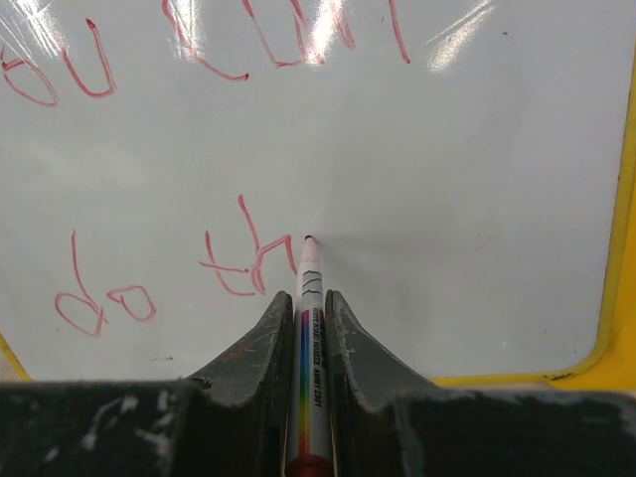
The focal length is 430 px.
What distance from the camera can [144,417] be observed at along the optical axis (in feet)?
0.107

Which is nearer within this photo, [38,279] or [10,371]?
[38,279]

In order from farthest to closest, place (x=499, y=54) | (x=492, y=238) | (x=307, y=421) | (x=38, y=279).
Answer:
(x=38, y=279)
(x=492, y=238)
(x=499, y=54)
(x=307, y=421)

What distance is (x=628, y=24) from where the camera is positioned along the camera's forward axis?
0.485 feet

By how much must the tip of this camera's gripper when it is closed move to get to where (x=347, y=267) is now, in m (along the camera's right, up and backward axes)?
(0.016, 0.007, -0.061)

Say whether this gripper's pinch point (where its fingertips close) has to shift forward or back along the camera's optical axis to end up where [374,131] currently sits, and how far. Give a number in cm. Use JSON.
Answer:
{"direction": "forward", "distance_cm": 2.9}

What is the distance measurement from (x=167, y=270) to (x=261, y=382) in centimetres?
16.9

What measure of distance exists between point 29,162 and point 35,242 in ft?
0.153

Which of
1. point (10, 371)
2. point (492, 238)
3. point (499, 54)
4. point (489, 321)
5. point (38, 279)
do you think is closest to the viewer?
point (499, 54)

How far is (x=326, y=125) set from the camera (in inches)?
7.08

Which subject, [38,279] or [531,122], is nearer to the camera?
[531,122]

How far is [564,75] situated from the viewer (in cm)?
15.8

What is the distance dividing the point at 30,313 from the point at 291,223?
174 mm

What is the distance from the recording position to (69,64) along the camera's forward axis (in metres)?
0.183

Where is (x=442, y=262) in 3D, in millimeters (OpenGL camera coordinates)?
(59, -11, -201)

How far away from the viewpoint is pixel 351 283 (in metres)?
0.214

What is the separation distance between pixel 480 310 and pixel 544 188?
0.219ft

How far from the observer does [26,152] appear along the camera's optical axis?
0.205 m

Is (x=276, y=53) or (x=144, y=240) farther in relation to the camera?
(x=144, y=240)

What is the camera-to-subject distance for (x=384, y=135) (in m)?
0.178

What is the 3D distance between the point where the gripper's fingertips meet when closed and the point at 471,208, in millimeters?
86

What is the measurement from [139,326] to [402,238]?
0.521 ft

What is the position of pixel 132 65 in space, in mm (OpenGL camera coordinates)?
(-77, 72, -180)

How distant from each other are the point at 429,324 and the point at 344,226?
2.73 inches

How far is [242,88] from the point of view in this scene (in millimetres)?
178

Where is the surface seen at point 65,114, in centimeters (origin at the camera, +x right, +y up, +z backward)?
(-11.4, 5.6, -19.4)

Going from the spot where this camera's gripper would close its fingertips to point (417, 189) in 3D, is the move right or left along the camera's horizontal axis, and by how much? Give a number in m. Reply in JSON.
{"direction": "right", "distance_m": 0.045}
